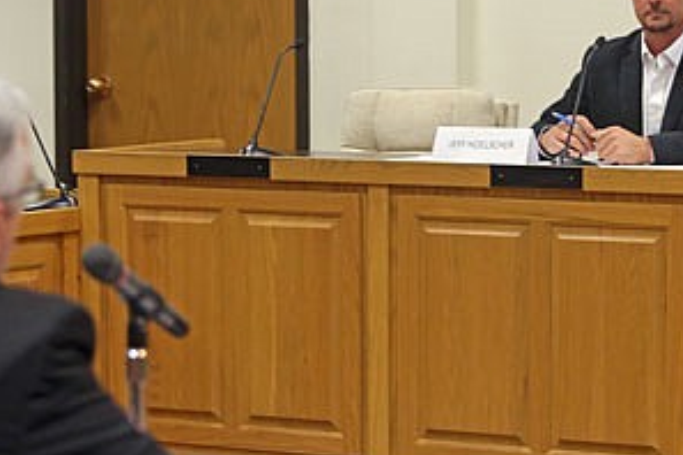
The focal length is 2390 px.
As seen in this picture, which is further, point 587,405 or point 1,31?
point 1,31

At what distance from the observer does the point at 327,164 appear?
5.92 meters

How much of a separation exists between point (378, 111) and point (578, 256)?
5.13ft

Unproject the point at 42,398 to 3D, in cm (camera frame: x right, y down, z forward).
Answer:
(-30, 17, 245)

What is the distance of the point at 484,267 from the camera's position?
5.74 metres

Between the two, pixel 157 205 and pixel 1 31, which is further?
pixel 1 31

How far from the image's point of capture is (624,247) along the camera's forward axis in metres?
5.59

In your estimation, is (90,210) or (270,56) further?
(270,56)

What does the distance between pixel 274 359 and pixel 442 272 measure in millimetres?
503

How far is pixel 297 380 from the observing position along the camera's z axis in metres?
5.95

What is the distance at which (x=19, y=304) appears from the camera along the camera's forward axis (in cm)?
250

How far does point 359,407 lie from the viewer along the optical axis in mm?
5876

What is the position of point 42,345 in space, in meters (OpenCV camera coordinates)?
(-0.30, 0.12, 2.45)

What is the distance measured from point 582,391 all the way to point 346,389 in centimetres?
62

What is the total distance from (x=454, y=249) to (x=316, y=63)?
9.92 ft

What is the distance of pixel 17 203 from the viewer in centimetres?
256

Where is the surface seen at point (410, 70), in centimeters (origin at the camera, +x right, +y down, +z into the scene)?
(24, -55, 838)

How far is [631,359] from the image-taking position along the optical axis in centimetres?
558

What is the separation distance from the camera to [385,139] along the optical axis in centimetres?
704

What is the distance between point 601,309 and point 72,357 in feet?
10.7

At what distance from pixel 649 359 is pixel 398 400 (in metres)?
0.65
